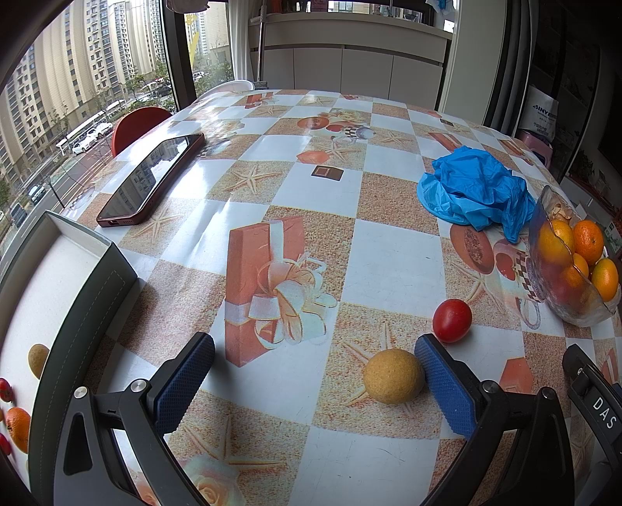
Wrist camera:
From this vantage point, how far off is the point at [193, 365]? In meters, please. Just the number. 0.084
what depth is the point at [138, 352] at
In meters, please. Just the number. 0.106
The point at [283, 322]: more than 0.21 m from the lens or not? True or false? false
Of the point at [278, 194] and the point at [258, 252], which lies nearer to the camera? point at [258, 252]
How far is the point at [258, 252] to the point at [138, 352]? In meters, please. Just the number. 0.099
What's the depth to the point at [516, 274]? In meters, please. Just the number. 0.138
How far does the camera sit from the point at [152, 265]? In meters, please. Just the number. 0.143
